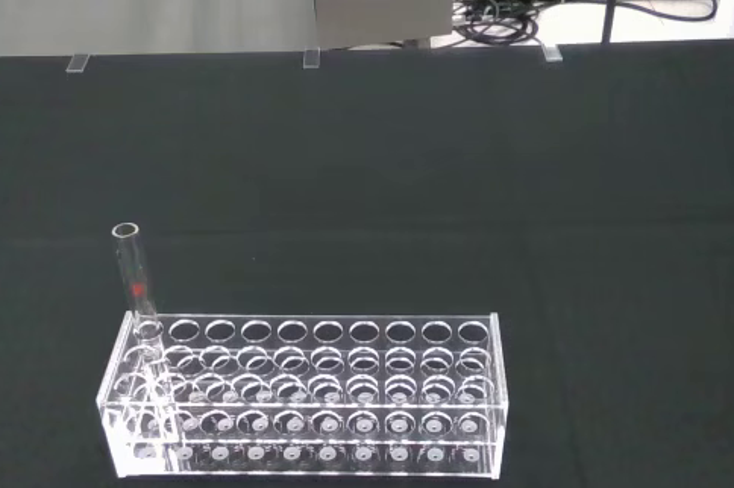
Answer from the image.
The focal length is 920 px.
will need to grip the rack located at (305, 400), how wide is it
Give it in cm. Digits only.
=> 11.6
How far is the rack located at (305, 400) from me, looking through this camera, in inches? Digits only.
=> 24.7
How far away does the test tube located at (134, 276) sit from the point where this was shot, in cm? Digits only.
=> 59.2
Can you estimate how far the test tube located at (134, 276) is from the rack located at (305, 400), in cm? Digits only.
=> 14.1
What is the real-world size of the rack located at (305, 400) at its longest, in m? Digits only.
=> 0.254
